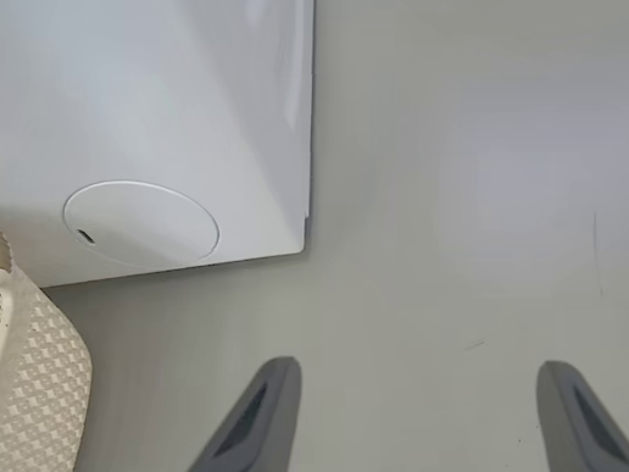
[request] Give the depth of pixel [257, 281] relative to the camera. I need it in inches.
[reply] 18.5 in
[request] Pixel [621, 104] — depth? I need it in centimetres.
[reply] 47.6 cm
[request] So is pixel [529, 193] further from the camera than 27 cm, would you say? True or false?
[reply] true
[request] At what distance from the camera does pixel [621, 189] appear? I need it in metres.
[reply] 0.429 m
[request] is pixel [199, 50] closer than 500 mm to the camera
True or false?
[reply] true
